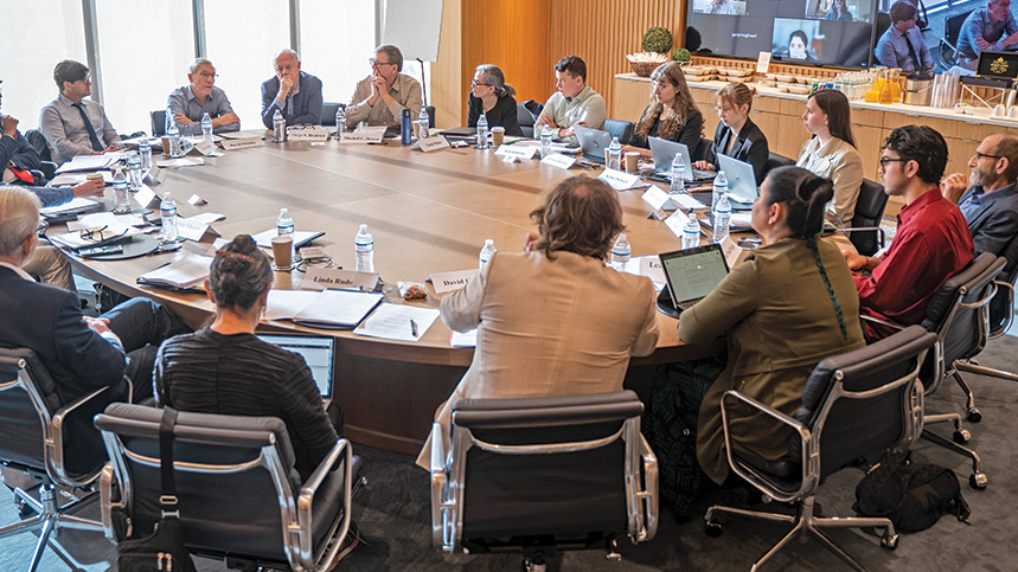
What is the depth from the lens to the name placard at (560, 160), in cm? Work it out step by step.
Opposite edges: (545, 155), (572, 164)
Physical size across the line of sight ≈ 18.5 cm
Apparent size = sqrt((572 - 545)^2 + (164 - 155)^2) = 28 px
Focal length ≈ 900 px
Distance = focal length * physical size / apparent size = 900 * 18.5 / 28 = 594.6 cm
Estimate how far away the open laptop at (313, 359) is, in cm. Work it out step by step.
Opposite edges: (258, 334), (326, 403)
Physical size across the line of sight ≈ 32.2 cm
Apparent size = sqrt((326 - 258)^2 + (403 - 334)^2) = 97 px
Distance = focal length * physical size / apparent size = 900 * 32.2 / 97 = 298.8 cm
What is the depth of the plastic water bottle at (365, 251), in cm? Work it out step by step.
Opposite edges: (364, 224), (365, 272)
Physical size across the line of sight ≈ 20.1 cm
Apparent size = sqrt((365 - 364)^2 + (272 - 224)^2) = 48 px
Distance = focal length * physical size / apparent size = 900 * 20.1 / 48 = 376.9 cm
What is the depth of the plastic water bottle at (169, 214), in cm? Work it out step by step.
Opposite edges: (167, 191), (169, 243)
Physical size across the line of sight ≈ 24.0 cm
Apparent size = sqrt((169 - 167)^2 + (243 - 191)^2) = 52 px
Distance = focal length * physical size / apparent size = 900 * 24.0 / 52 = 415.4 cm
